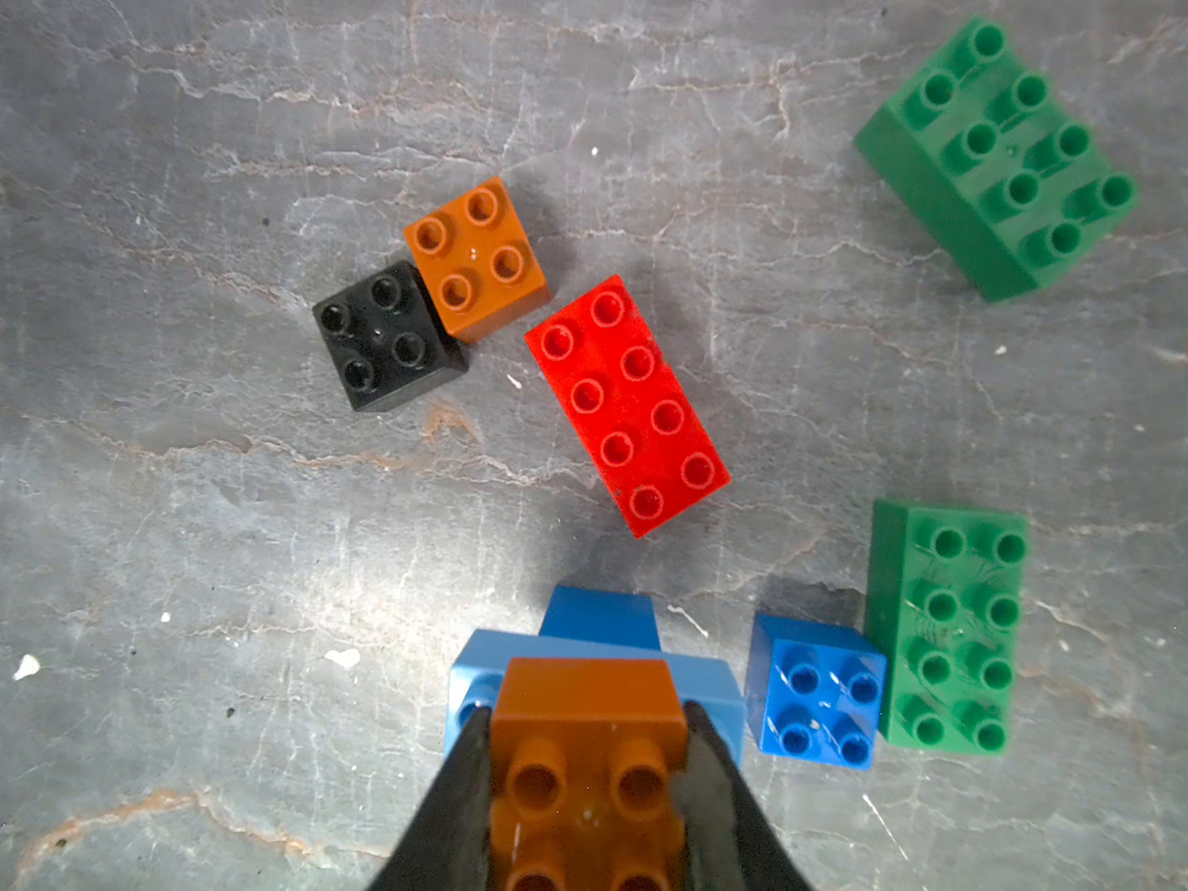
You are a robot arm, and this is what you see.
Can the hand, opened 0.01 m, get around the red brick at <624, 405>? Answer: No
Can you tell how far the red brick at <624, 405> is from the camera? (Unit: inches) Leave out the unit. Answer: 5.5
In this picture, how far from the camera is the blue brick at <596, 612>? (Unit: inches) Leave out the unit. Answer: 5.7
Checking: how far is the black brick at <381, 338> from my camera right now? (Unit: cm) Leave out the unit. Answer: 14.3
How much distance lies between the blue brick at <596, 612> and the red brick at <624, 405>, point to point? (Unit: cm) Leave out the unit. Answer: 5.7
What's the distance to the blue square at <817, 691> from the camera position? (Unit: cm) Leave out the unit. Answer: 13.7
